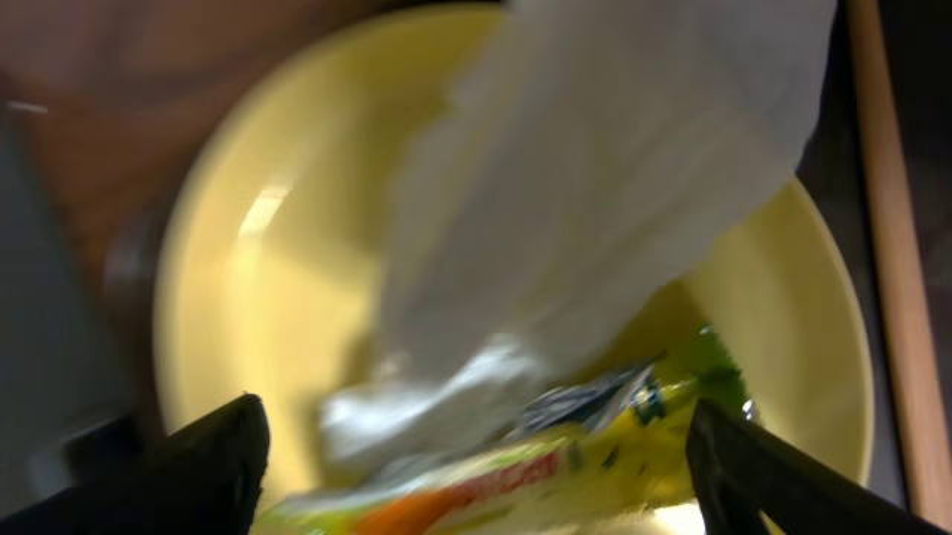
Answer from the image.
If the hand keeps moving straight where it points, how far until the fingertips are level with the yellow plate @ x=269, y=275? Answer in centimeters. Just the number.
6.8
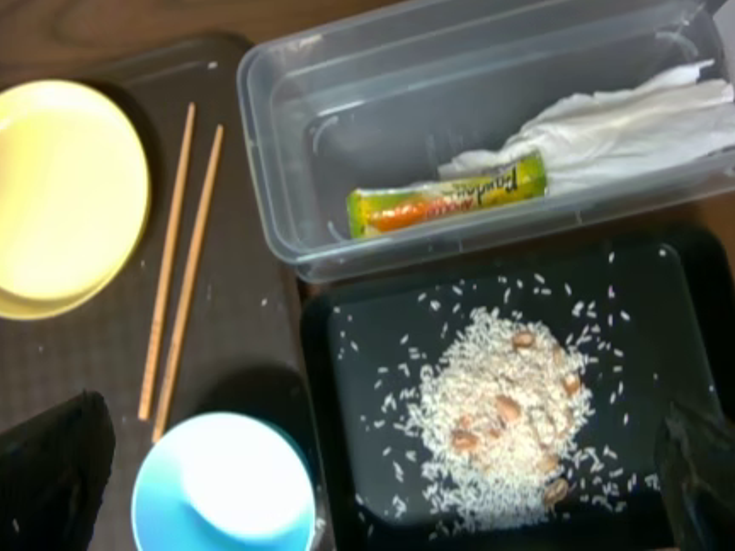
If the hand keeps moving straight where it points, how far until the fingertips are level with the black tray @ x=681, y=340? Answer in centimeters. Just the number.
23.1
